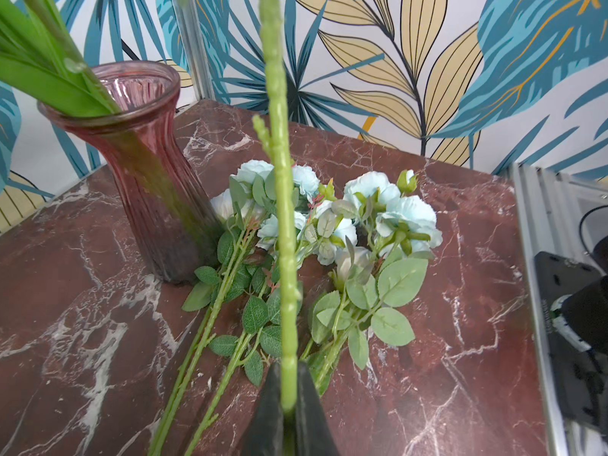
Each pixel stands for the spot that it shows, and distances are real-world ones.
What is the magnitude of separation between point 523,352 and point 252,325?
0.31m

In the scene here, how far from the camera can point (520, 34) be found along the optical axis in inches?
15.90

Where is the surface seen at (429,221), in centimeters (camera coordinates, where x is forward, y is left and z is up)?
(28.7, -13.5, 0.7)

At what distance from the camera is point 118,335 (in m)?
0.28

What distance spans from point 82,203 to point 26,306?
6.74 inches

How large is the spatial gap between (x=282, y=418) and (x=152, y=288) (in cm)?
31.7

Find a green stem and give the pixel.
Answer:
(282, 236)

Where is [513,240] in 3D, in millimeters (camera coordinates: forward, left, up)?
(408, -315, -18)

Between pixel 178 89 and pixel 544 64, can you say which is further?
pixel 544 64

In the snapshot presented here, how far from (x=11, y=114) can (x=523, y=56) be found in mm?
792

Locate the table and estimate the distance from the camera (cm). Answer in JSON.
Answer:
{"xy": [42, 316], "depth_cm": 28.9}

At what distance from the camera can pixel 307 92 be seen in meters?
0.59

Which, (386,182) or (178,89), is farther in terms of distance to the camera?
(386,182)

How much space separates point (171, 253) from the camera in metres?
0.29

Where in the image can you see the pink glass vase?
(145, 177)

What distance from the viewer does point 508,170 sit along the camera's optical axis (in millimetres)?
536

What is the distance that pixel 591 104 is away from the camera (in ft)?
1.42

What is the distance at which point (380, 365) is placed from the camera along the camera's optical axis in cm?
28.5

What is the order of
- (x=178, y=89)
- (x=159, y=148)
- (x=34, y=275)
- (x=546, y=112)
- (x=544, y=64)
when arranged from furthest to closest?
(x=546, y=112)
(x=544, y=64)
(x=34, y=275)
(x=159, y=148)
(x=178, y=89)

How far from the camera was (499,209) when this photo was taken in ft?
1.47
